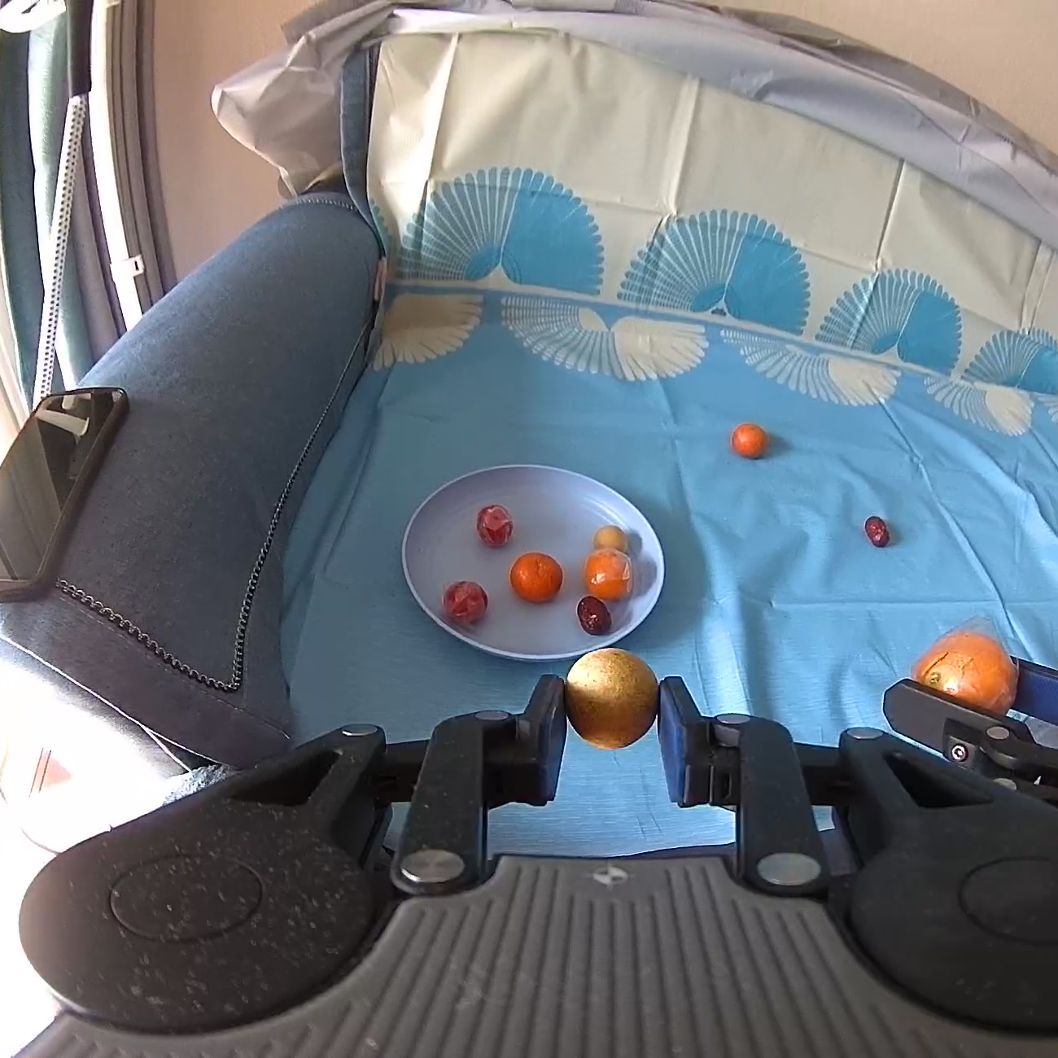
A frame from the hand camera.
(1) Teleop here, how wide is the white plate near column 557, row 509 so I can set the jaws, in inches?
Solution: 7.8 inches
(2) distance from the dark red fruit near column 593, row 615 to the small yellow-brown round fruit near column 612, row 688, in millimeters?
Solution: 290 millimeters
